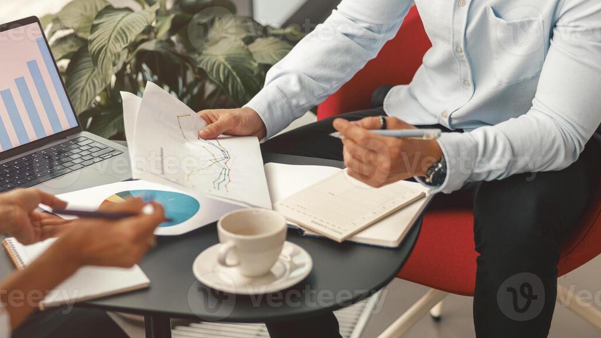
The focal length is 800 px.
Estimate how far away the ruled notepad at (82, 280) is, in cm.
111.1
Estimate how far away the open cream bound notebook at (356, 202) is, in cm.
131.8
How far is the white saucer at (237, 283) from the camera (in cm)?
111.9
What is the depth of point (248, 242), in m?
1.099
